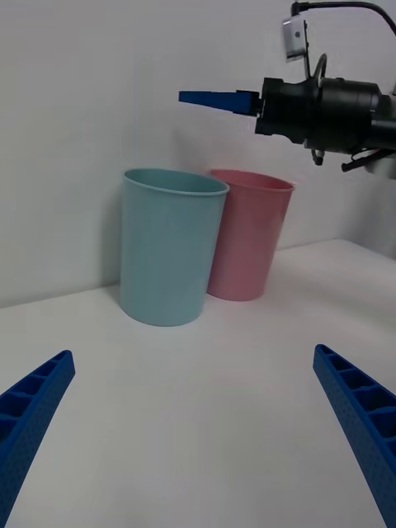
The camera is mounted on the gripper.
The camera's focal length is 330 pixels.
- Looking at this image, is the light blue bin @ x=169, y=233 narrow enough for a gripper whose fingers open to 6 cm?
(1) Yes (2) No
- 2
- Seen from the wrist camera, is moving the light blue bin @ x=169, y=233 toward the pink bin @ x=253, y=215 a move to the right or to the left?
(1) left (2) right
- 2
